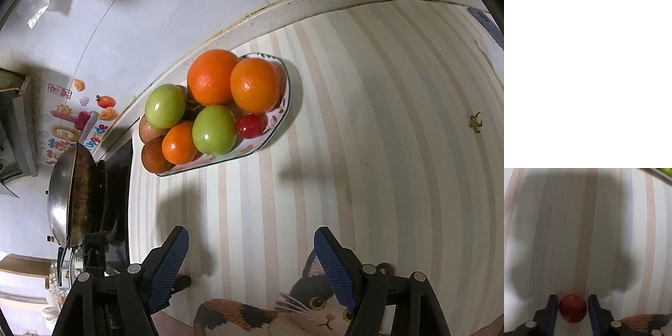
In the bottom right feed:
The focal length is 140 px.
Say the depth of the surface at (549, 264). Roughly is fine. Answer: 119mm
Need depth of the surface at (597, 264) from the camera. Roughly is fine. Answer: 130mm
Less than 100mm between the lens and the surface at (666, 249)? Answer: no
